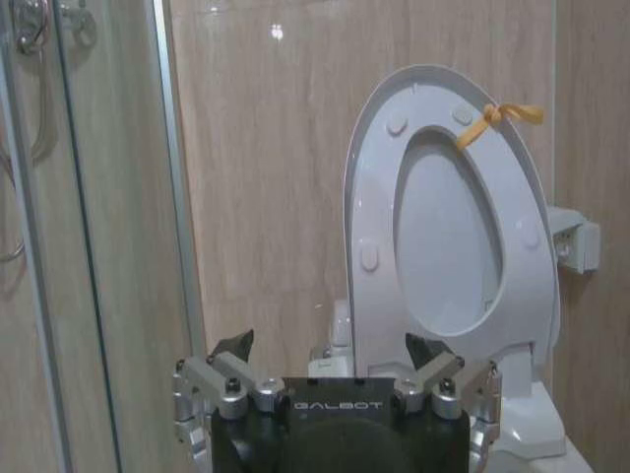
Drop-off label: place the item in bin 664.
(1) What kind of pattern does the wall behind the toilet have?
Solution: The beige wall has a faint streaky pattern, like wood grain or veined stone.
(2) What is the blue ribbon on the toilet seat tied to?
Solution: The ribbon is yellow-orange rather than blue, and it is tied around the toilet seat.
(3) Is the point at [413, 256] more in the foreground than the point at [283, 22]? (yes/no)
Solution: yes
(4) I need the actual distance from the point at [346, 27] to the raised lid at [448, 236], not the on-screen one. In cm, please. No need to be exact. Tell me briefly.
Solution: 52 cm
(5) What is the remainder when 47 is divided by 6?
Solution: The remainder is 5
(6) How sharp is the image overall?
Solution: Slightly soft and grainy
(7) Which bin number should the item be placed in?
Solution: The item should be placed in bin 664.
